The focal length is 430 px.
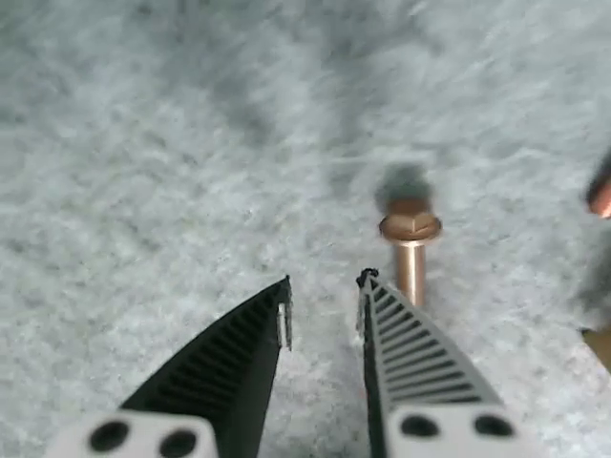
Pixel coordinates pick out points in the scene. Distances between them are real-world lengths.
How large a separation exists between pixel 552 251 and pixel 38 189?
0.19m

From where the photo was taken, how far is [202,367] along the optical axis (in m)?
0.09

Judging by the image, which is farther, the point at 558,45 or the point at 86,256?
the point at 86,256

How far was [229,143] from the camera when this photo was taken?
145 mm

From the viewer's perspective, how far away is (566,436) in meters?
0.20

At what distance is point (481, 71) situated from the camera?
137 millimetres

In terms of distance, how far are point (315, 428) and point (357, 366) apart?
3.9cm

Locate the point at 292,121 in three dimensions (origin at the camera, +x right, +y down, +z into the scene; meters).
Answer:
(-0.004, -0.036, 0.143)

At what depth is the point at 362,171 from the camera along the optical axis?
14.9 cm

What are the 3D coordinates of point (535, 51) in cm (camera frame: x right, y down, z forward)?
(7.2, -5.6, 13.5)

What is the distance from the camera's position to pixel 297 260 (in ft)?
0.53

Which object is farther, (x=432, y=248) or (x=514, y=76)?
(x=432, y=248)

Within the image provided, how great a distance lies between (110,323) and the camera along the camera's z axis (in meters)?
0.17

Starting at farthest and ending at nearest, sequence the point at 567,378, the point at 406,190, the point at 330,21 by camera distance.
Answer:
the point at 567,378 > the point at 406,190 > the point at 330,21

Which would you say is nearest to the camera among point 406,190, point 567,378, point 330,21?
point 330,21

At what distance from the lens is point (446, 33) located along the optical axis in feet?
0.44

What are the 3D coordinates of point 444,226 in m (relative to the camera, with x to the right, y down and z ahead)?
(0.051, -0.001, 0.157)

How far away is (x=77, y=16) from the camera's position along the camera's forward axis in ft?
0.43

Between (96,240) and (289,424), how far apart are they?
114 mm

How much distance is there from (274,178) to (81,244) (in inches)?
3.00

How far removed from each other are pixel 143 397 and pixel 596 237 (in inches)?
6.33

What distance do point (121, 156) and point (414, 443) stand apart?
126 mm
